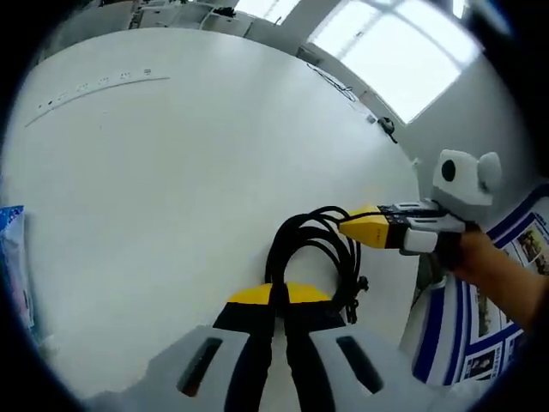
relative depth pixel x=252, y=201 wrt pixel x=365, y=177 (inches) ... -7.5
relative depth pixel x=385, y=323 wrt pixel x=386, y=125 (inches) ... -35.4
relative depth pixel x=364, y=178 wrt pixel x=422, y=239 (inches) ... 9.1
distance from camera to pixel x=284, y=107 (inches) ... 12.9
